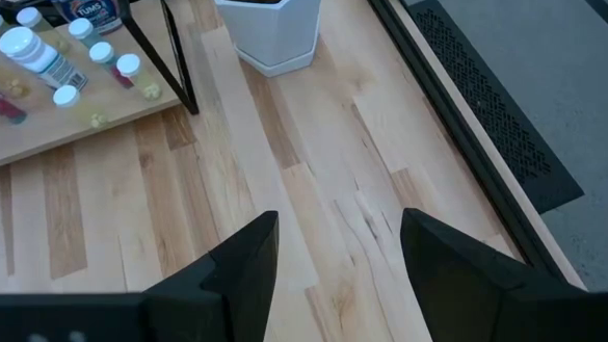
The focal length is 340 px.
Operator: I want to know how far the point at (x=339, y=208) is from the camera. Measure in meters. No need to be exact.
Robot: 0.42 m.
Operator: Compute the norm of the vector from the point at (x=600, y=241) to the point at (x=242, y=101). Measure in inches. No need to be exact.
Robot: 54 in.
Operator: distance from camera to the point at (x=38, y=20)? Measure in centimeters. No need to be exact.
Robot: 43 cm.
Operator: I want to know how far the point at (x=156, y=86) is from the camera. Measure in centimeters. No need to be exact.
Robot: 44 cm.
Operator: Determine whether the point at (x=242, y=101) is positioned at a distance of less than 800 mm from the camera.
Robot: Yep.
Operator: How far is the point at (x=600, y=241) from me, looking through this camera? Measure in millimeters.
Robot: 1162 mm.
